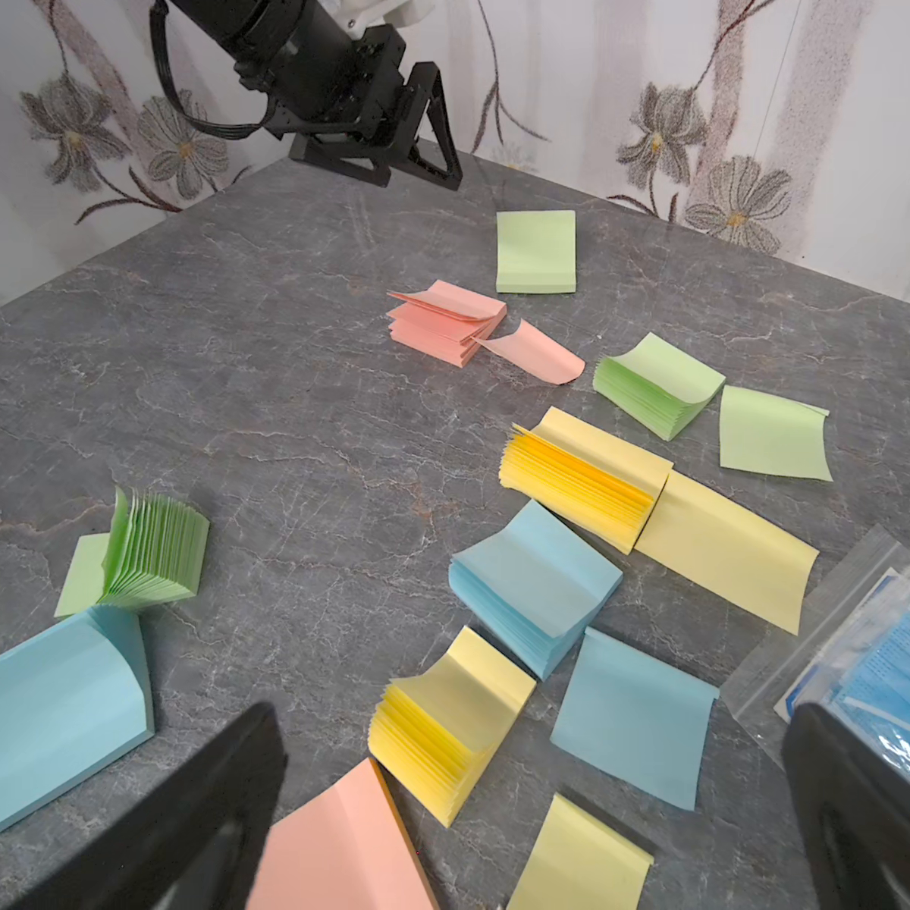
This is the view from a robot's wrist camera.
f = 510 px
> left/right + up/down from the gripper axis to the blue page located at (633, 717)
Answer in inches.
2.2 inches right, 6.6 inches down.
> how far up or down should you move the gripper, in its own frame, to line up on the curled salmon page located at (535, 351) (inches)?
2.0 inches down.
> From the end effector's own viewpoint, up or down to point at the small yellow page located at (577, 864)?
Down.
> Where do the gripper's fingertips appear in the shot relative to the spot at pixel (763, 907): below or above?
Above.
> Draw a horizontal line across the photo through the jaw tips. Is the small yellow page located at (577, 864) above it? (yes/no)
No.
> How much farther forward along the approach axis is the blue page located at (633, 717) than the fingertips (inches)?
Roughly 5.1 inches.
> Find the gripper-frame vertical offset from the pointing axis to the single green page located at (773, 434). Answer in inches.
3.4 inches down.
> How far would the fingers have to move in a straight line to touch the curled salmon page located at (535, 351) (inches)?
Roughly 15.3 inches.
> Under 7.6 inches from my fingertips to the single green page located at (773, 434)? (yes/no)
No.
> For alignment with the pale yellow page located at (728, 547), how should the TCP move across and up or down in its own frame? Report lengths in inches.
5.1 inches right, 4.9 inches down.
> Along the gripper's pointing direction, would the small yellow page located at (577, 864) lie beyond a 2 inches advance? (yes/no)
Yes.
